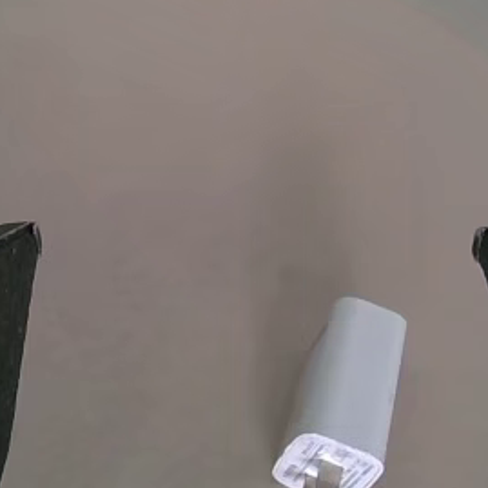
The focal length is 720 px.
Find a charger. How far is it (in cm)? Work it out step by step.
Pixel: (340, 400)
Opposite edges: (294, 404), (389, 435)
Apparent span = √((389 - 294)² + (435 - 404)²) = 100 px
Physical span ≈ 2.9 cm
Distance from the camera = focal length × physical span / apparent span = 720 × 2.9 / 100 = 20.9 cm
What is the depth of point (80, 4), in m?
0.336
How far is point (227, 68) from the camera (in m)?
0.329
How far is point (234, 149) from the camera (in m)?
0.299
